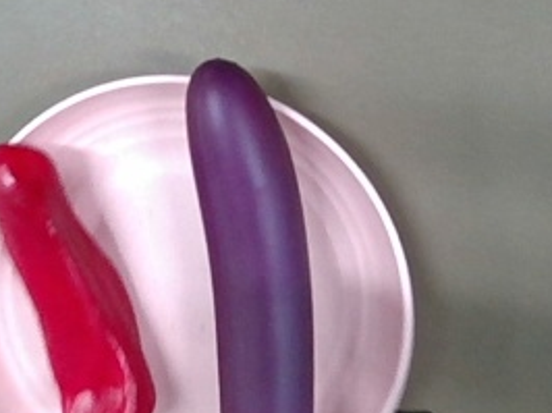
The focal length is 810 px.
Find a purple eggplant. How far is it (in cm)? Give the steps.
Location: (252, 210)
Edge pixels: (219, 350), (312, 344)
Size in the image = sqrt((312 - 219)^2 + (350 - 344)^2) = 93 px
True size: about 3.5 cm
Distance = focal length * true size / size in the image = 810 * 3.5 / 93 = 30.5 cm
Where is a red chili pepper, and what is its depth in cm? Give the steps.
Location: (71, 279)
Edge pixels: (49, 354), (136, 327)
Size in the image = sqrt((136 - 49)^2 + (354 - 327)^2) = 91 px
True size: about 3.8 cm
Distance = focal length * true size / size in the image = 810 * 3.8 / 91 = 33.8 cm
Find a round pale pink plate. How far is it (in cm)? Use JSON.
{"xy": [113, 138], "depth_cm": 35.6}
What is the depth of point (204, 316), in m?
0.360
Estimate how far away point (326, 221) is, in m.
0.339
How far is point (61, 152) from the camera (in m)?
0.356
